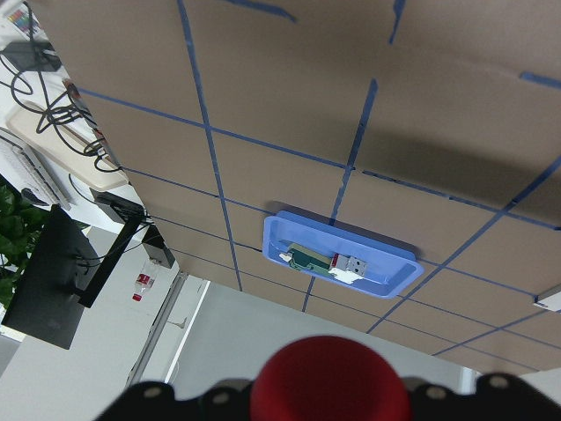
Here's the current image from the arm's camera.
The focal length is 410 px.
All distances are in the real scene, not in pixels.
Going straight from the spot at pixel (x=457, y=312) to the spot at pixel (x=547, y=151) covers 63.0 cm.
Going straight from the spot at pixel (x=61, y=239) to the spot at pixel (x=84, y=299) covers 22.7 cm.
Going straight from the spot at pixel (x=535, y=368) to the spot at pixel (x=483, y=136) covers 102.1 cm.
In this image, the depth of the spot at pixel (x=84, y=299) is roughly 124.9 cm.
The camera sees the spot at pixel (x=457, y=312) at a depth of 101.5 cm.
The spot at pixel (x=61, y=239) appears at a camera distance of 113.1 cm.
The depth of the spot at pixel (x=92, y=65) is 62.4 cm.
